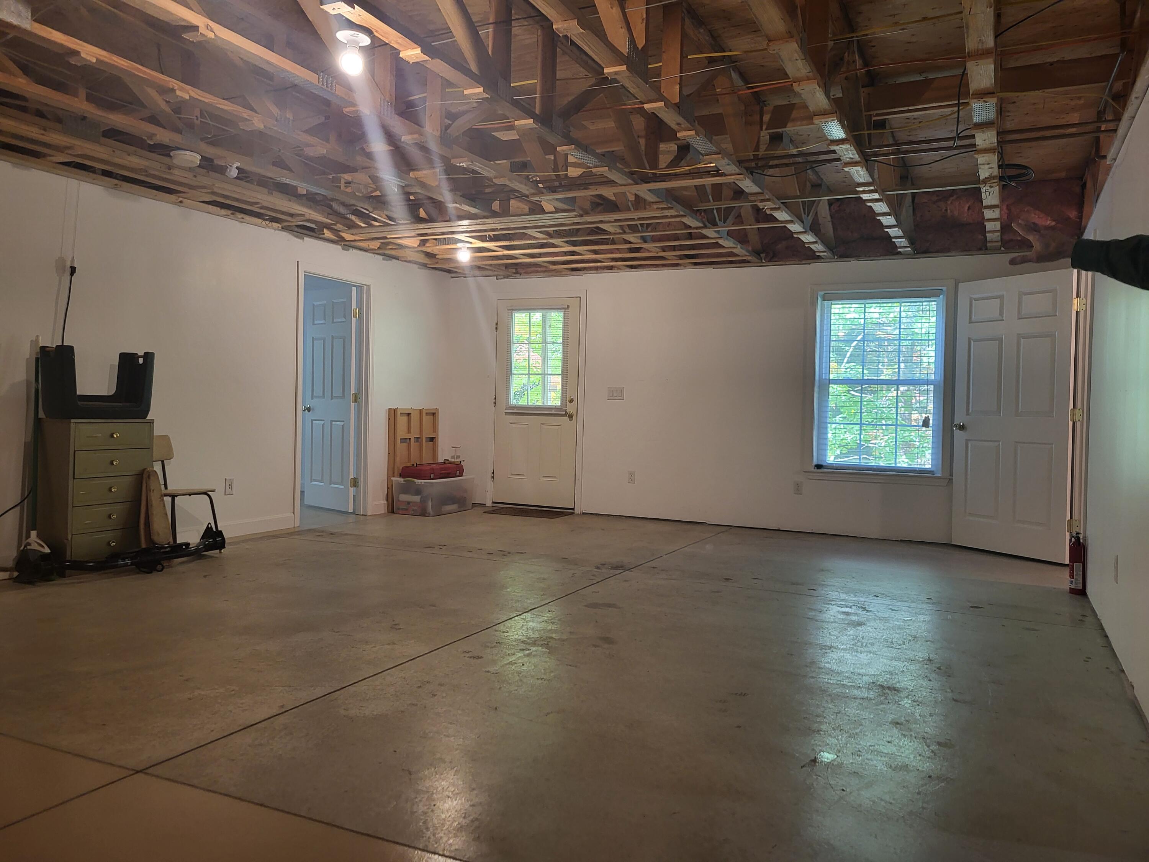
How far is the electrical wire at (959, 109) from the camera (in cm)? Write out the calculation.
Edge pixels: (963, 69), (955, 148)
Real size: about 33.9 cm
Size in pixels = sqrt((963 - 955)^2 + (148 - 69)^2) = 79 px
Focal length: about 860 px
Distance = focal length * real size / size in pixels = 860 * 33.9 / 79 = 369.0 cm
